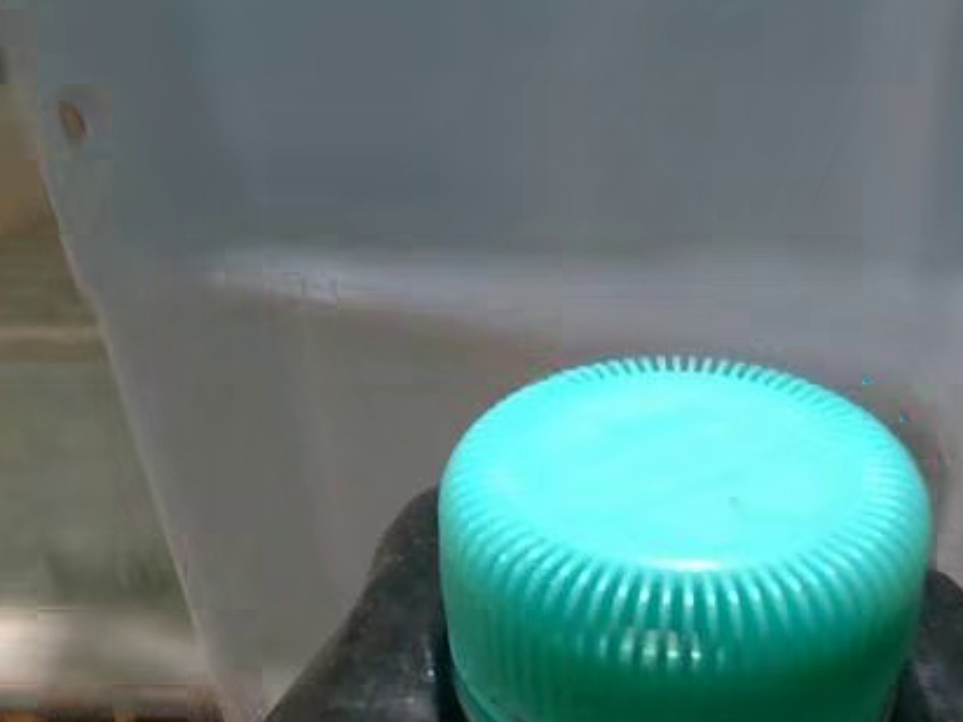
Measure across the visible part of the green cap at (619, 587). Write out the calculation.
Actual span: about 3.2 cm
Endpoints: (444, 587), (921, 587)
Span in pixels = 921 - 444 = 477 px
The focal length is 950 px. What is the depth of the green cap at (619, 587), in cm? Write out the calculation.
Distance from the camera = focal length * actual span / span in pixels = 950 * 3.2 / 477 = 6.4 cm
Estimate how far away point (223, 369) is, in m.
0.385
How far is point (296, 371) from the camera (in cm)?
36.8
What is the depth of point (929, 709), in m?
0.062
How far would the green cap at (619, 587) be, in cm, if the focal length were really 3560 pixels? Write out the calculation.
Distance from the camera = focal length * actual span / span in pixels = 3560 * 3.2 / 477 = 23.9 cm
